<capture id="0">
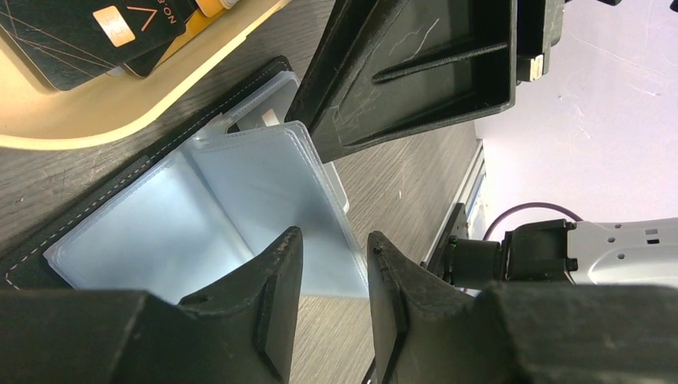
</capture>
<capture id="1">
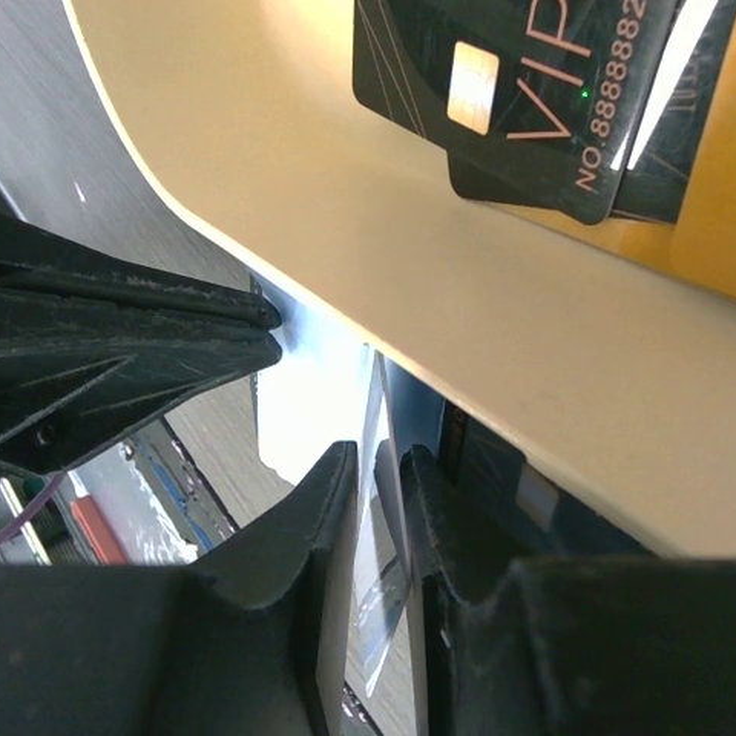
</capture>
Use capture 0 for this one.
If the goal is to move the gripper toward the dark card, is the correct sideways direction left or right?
left
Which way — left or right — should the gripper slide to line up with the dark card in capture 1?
right
